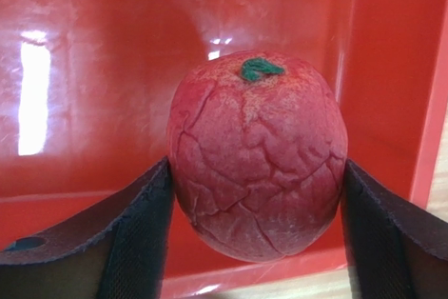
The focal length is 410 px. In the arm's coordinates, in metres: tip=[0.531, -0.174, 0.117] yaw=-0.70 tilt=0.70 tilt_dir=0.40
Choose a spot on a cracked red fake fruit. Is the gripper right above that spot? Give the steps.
Cracked red fake fruit: at (257, 159)
Going straight down, the gripper lands at: (258, 165)
Error right in the picture: about -0.010 m
Error up in the picture: about 0.014 m
Picture right, in the arm's axes = (cos(yaw), sin(yaw)) = (cos(-0.70), sin(-0.70)) = (0.765, -0.644)
Picture up, in the arm's axes = (-sin(yaw), cos(yaw)) = (0.644, 0.765)
Move = error right * picture right + error up * picture up = -0.010 * (0.765, -0.644) + 0.014 * (0.644, 0.765) = (0.001, 0.017) m
New position = tip + move = (0.531, -0.174) + (0.001, 0.017) = (0.532, -0.157) m
Distance to move = sqrt(0.001^2 + 0.017^2) = 0.017 m
Lined up (within 0.02 m)? 0.017 < 0.02, so yes
